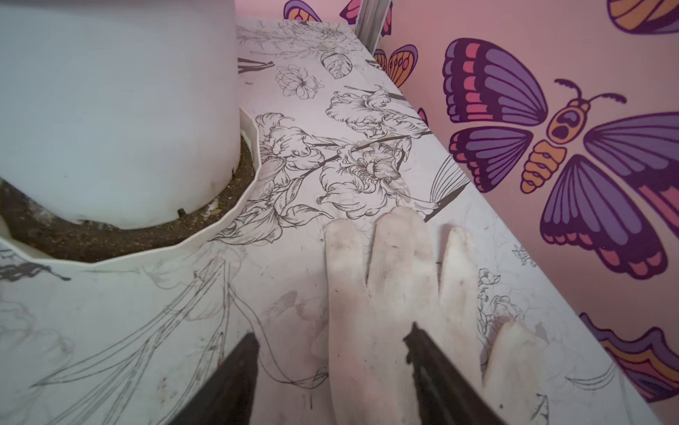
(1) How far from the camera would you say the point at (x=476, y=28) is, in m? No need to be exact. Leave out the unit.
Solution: 0.28
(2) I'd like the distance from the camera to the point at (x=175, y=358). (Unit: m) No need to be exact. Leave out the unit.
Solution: 0.13
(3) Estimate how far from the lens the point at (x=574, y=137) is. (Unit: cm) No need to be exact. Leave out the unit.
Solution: 22
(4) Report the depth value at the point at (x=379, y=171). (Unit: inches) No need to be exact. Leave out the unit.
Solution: 9
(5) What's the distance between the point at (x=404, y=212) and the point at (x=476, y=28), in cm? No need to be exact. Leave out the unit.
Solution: 23
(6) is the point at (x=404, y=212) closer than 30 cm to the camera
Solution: yes
